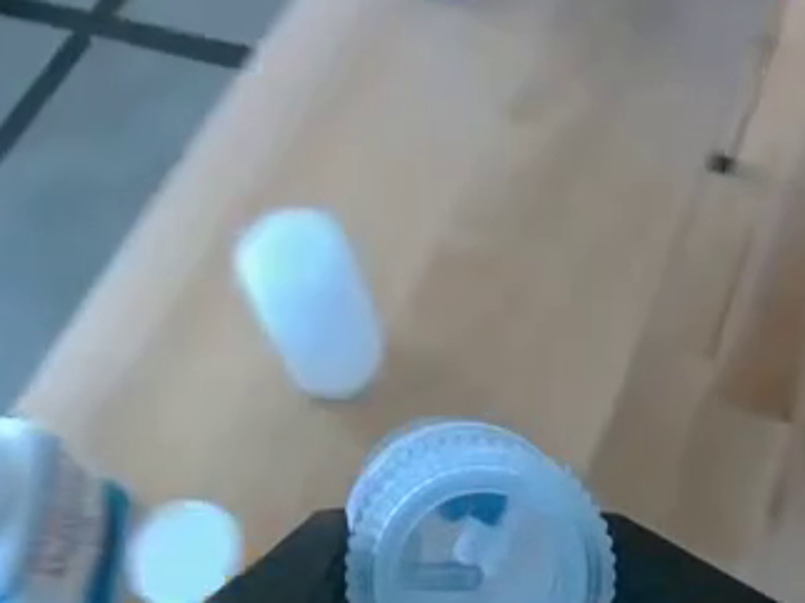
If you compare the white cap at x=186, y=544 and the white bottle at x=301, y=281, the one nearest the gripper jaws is the white cap.
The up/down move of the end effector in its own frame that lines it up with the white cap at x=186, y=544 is 1.5 inches down.
